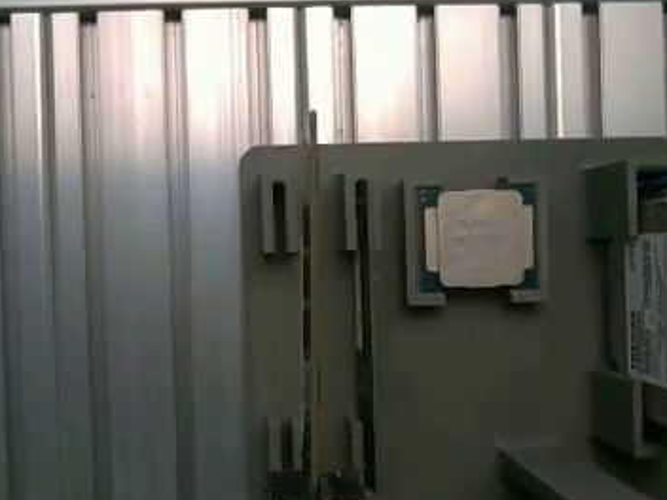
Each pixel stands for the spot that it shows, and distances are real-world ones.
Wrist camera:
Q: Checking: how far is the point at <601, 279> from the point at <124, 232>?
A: approx 22.3 centimetres
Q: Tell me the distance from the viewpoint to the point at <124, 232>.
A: Roughly 34.0 centimetres.
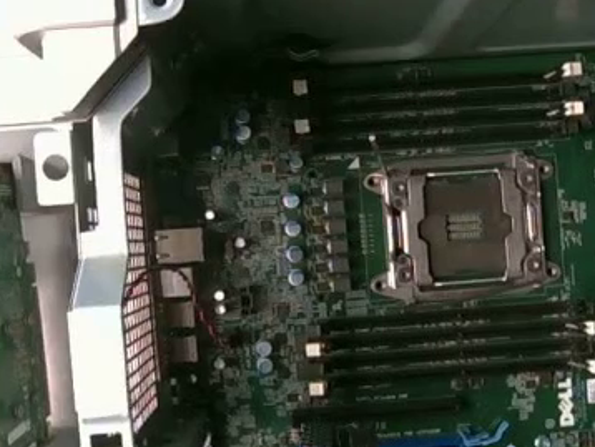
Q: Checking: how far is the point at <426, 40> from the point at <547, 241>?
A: approx 12.7 centimetres
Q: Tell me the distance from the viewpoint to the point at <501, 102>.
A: Roughly 35.6 centimetres.
